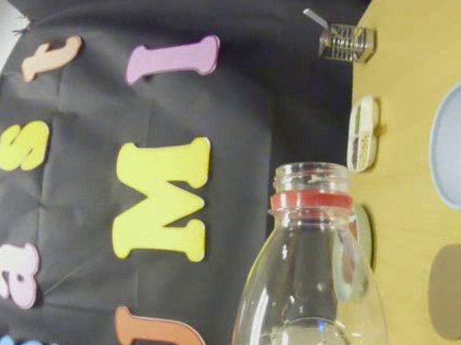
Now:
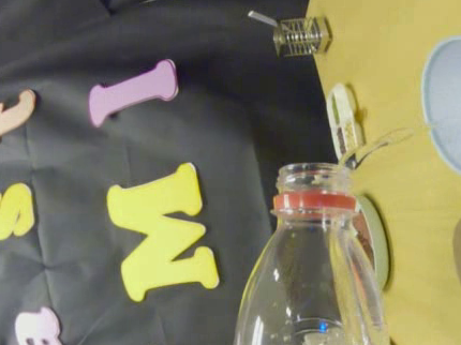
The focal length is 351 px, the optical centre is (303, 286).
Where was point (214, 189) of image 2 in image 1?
[223, 167]
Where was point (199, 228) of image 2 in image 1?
[198, 201]
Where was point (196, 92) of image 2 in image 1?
[231, 73]
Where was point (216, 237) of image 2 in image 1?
[211, 213]
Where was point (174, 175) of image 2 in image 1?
[188, 145]
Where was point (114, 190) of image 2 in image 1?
[128, 147]
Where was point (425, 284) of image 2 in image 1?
[394, 300]
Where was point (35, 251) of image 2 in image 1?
[36, 188]
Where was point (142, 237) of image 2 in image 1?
[141, 197]
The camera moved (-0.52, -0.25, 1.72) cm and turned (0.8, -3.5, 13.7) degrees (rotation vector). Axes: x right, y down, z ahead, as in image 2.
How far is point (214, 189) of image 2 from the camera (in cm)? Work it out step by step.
Match in image 1: (223, 167)
Lens distortion: too large to triangulate
Depth ~ 82.8 cm
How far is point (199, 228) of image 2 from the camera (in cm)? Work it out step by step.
Match in image 1: (198, 201)
Lens distortion: too large to triangulate
Depth ~ 84.9 cm
